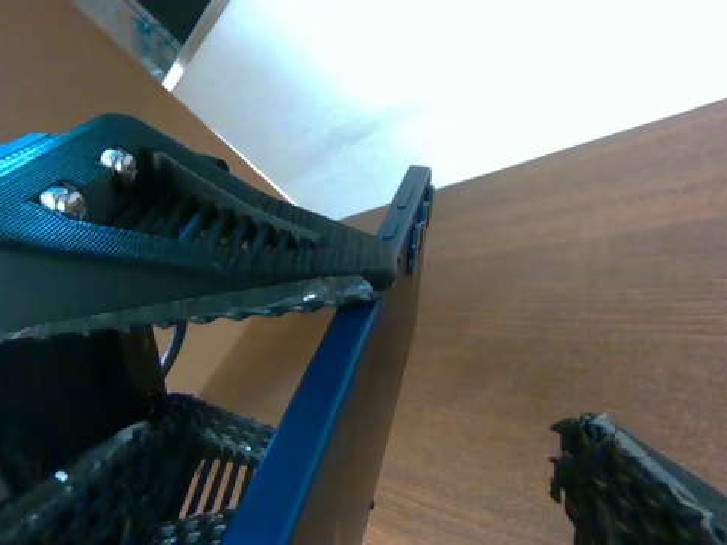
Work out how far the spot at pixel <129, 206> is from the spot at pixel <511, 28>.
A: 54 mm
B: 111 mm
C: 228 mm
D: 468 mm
D: 468 mm
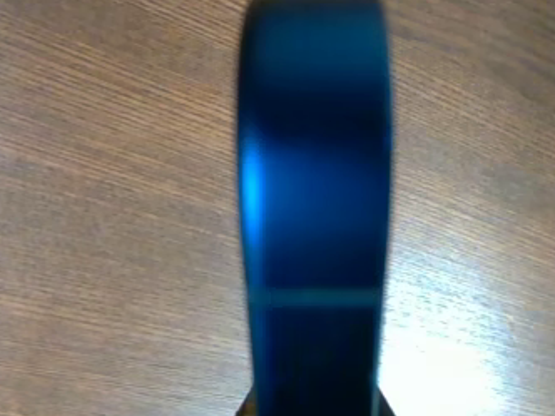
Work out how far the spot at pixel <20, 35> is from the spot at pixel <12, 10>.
9 mm
